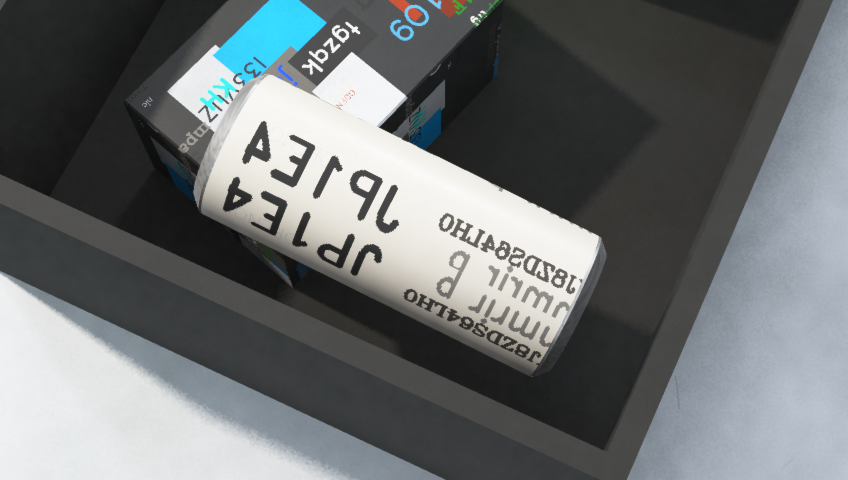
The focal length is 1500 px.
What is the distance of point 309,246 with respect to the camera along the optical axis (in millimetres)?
495

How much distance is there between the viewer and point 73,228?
18.82 inches

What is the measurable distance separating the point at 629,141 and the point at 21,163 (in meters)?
0.241

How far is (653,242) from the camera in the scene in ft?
1.963

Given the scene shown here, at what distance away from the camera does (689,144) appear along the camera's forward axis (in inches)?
24.10

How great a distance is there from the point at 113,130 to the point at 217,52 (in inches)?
3.31

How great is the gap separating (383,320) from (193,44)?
0.129m

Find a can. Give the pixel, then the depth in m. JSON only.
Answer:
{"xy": [399, 224], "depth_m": 0.486}

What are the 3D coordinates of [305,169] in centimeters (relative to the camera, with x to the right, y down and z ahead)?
(-3.8, -2.3, 48.7)

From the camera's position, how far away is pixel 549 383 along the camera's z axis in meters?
0.580

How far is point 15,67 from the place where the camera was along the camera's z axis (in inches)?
20.95

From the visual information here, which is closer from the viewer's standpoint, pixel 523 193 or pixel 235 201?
pixel 235 201

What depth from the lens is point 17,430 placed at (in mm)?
579

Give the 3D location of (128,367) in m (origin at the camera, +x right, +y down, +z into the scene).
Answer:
(-0.115, 0.050, 0.587)

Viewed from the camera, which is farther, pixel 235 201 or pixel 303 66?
pixel 303 66

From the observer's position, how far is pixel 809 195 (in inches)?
23.91

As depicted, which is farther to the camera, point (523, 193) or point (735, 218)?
point (523, 193)

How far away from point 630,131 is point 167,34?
0.198m
